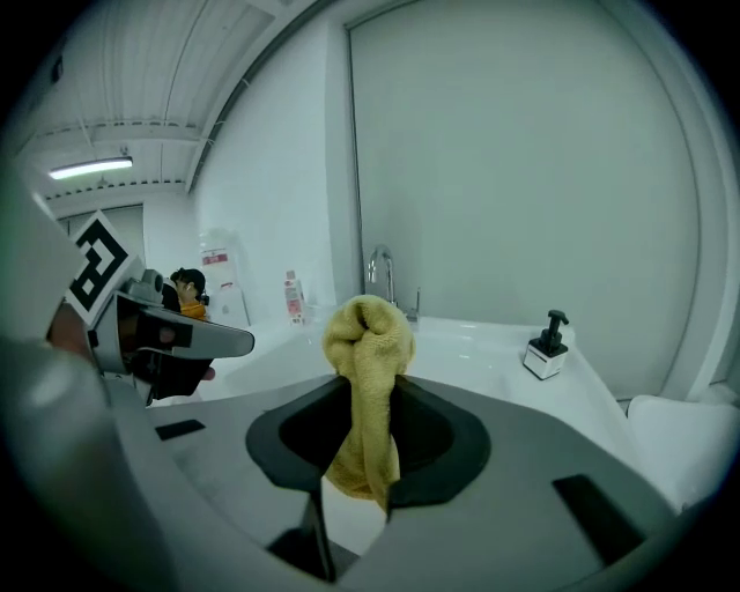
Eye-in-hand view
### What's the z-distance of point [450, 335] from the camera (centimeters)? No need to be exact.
46 centimeters.

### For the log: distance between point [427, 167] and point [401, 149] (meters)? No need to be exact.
0.13 meters.

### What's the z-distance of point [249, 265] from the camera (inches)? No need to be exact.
43 inches.

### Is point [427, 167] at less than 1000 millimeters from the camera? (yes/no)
Yes.

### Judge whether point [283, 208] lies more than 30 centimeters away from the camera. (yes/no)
Yes.

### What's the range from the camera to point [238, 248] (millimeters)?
1141 millimeters.

